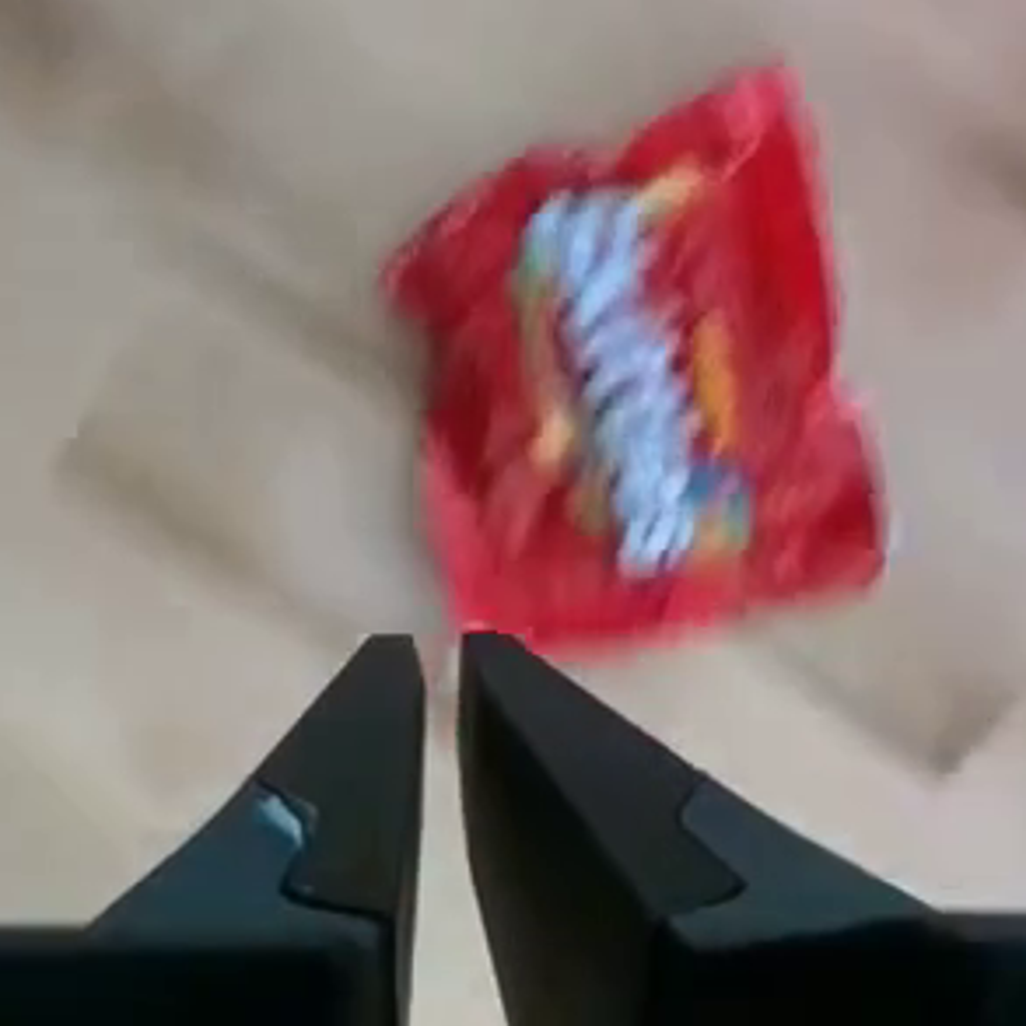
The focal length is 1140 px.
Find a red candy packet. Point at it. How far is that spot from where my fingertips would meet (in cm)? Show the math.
Where the fingertips would meet: pixel (463, 696), depth: about 10.9 cm
Red candy packet: pixel (562, 579), depth: about 18.2 cm
Forward = object depth - fingertip depth = 18.2 - 10.9 = 7.3 cm
Right of the fingertips: about 2.3 cm
Down from the fingertips: about -0.6 cm
Distance = sqrt(forward^2 + right^2 + down^2) = sqrt(7.3^2 + 2.3^2 + (-0.6)^2) = 7.7 cm
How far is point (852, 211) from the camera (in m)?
0.17
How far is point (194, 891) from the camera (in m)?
0.06
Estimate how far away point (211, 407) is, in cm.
19.0
